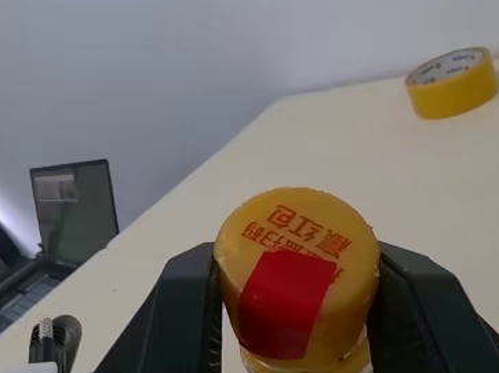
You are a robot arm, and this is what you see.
> From this photo, how wide is the red label located at <288, 282>? Measure in cm. Number only.
1.2
> The bottle located at <294, 251> and the red label located at <288, 282>: distance? Measure in cm. Number only.
0.6
> How far is the bottle located at <294, 251> from where the picture was taken? Measure in cm. Number only.
8.6
> What would a ruler say the red label located at <288, 282> is, lengthwise? Measure in cm. Number only.
1.8
